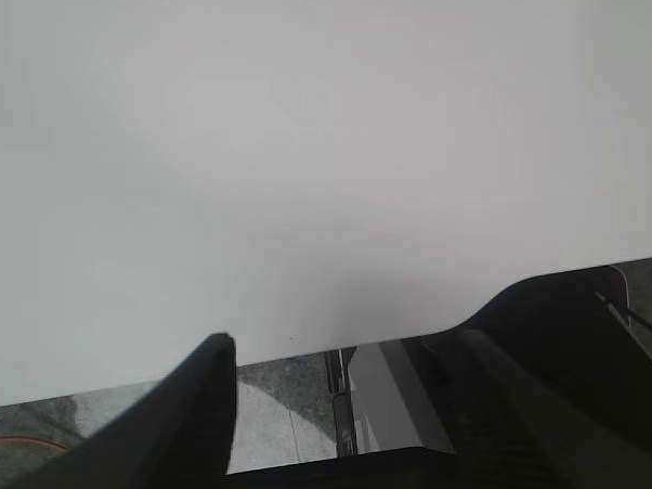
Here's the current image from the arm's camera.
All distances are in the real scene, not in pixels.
The point at (644, 143) and the point at (204, 118) sit about 10 in from each other.
The distance between the lens and the point at (39, 296) is 12 in.
The point at (644, 143) lies at roughly 12 in from the camera.
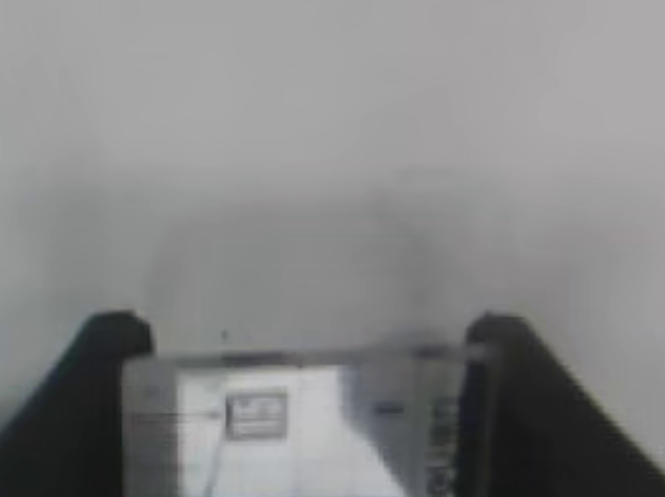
The point at (181, 272) and the point at (29, 107) sit about 1 in from each other.
The distance between the lens and the point at (29, 107) is 5 in.
The point at (151, 287) lies at roughly 5 in from the camera.
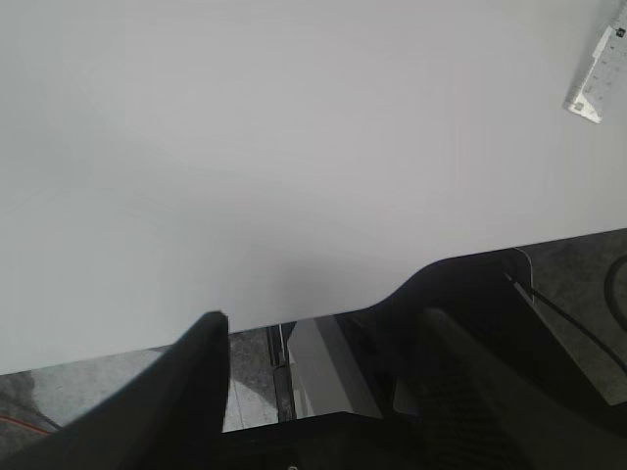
The point at (488, 215) and the point at (47, 109) sit about 11 in from each other.
The distance between the lens and the point at (47, 109) is 11 in.
The point at (36, 407) lies at roughly 41 in from the camera.
